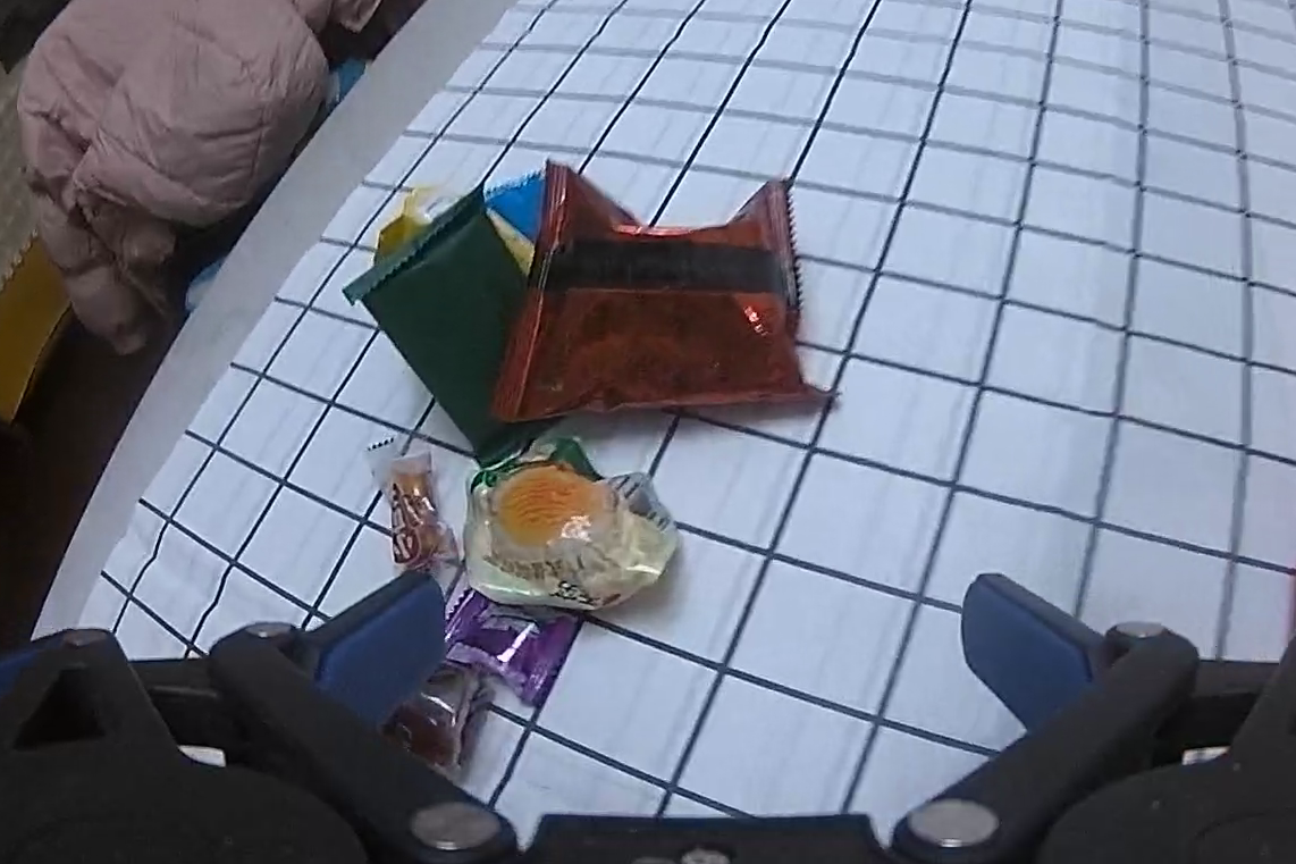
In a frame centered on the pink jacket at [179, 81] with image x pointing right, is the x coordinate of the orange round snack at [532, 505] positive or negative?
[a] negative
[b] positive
[b] positive
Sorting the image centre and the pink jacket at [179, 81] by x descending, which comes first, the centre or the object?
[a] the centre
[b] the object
[a] the centre
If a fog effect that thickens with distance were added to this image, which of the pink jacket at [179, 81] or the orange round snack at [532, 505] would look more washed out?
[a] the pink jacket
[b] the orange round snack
[a] the pink jacket
